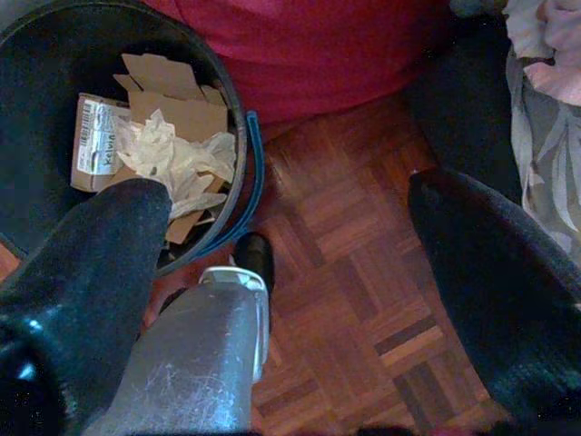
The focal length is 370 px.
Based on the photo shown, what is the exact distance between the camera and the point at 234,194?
1.155 feet

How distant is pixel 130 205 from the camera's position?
82mm

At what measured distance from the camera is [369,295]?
0.641 meters

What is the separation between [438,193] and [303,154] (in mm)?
549

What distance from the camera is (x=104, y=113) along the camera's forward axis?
0.466 meters

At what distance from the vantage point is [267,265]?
1.961ft

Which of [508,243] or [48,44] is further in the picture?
[48,44]

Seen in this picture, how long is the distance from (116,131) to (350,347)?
511 millimetres

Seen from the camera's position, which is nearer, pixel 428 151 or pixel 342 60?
pixel 342 60

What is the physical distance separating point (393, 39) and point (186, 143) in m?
0.284

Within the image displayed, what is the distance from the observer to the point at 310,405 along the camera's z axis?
0.660m

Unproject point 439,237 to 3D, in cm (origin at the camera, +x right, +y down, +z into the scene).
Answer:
(3.6, 0.6, 8.6)

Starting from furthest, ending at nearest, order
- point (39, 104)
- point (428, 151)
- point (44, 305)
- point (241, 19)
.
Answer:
1. point (428, 151)
2. point (39, 104)
3. point (241, 19)
4. point (44, 305)

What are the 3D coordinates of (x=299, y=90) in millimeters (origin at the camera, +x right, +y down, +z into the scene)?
(16, -157, 475)

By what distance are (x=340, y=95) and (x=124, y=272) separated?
1.639 feet

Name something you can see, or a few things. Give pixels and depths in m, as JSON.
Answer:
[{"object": "parquet", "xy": [363, 299], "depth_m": 0.642}]

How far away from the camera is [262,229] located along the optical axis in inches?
25.30

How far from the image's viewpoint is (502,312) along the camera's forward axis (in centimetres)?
6.6
